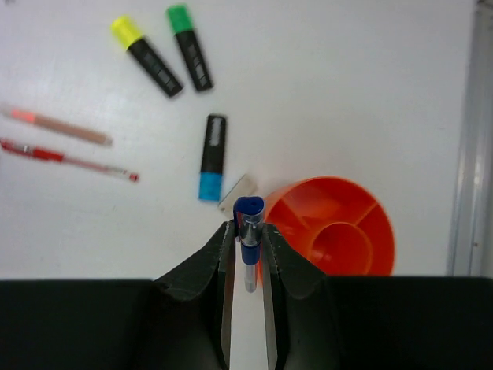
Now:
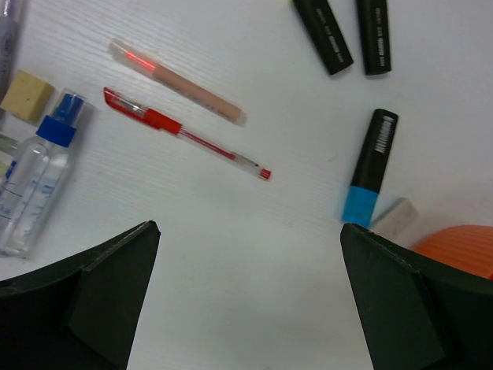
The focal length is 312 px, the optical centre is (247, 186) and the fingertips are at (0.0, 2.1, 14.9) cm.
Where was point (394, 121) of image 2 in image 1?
[222, 122]
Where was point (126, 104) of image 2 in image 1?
[18, 147]
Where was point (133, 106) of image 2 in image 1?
[23, 148]
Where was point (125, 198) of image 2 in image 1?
[30, 215]
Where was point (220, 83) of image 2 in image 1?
[87, 119]
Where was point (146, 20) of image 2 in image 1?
[25, 84]
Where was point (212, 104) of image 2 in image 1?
[83, 136]
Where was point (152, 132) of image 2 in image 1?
[42, 164]
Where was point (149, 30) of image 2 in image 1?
[28, 91]
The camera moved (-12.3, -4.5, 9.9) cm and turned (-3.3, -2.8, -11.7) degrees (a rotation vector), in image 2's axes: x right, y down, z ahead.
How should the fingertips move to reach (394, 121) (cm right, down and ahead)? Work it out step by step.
In image 1: (222, 122)
Lens distortion: small
Corrected for the turn = (222, 122) rotated by (3.3, 2.8, 11.7) degrees = (252, 101)
Disparity in x = 252 - 394 = -142 px
Pixels from centre = 252 - 247 = 5 px
Depth = (focal length * move right - pixels from centre * move ahead) / disparity = (312 * (-12.3) - 5 * 9.9) / (-142) = (-3837.6 - 49.5) / (-142) = -3887.1 / (-142) = 27.4 cm
Right of the camera: about 13.1 cm
Down from the camera: about -5.7 cm
Offset = (right, down, depth) - fingertips = (13.1, -5.7, 27.4) - (0.0, 2.1, 14.9) = (13.1, -7.8, 12.5) cm
Between the fingers? no
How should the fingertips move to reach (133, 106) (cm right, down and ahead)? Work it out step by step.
In image 1: (23, 148)
Lens distortion: small
Corrected for the turn = (23, 148) rotated by (3.3, 2.8, 11.7) degrees = (56, 89)
Disparity in x = 56 - 133 = -77 px
Pixels from centre = 56 - 247 = -191 px
Depth = (focal length * move right - pixels from centre * move ahead) / disparity = (312 * (-12.3) - (-191) * 9.9) / (-77) = (-3837.6 - (-1890.9)) / (-77) = -1946.7 / (-77) = 25.3 cm
Right of the camera: about -9.4 cm
Down from the camera: about -6.5 cm
Offset = (right, down, depth) - fingertips = (-9.4, -6.5, 25.3) - (0.0, 2.1, 14.9) = (-9.4, -8.6, 10.4) cm
Between the fingers? no
